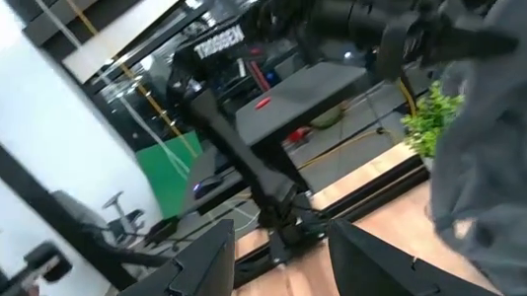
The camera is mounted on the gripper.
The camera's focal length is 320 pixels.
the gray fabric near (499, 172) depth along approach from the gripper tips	238 millimetres
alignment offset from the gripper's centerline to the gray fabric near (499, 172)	right: 259 millimetres; down: 63 millimetres
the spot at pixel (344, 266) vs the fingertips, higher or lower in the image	lower
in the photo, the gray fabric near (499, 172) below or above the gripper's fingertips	above
